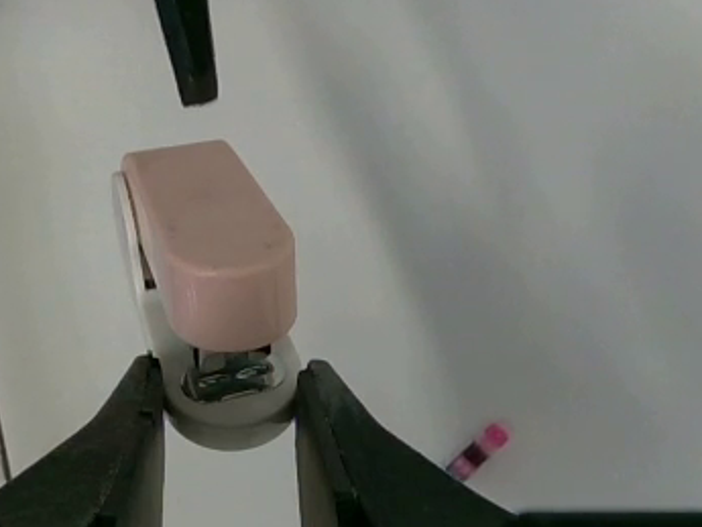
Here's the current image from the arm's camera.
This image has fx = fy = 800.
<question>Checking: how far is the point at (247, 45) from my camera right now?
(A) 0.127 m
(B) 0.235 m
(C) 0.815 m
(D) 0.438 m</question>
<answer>D</answer>
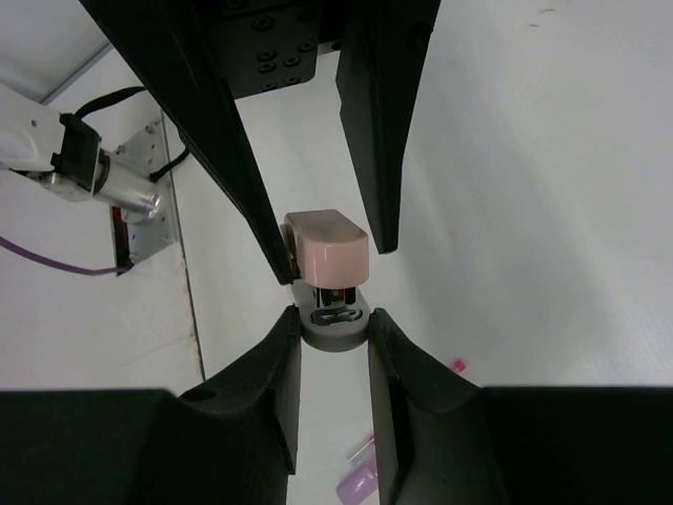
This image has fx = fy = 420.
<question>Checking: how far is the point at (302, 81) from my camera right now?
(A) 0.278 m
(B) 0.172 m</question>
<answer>B</answer>
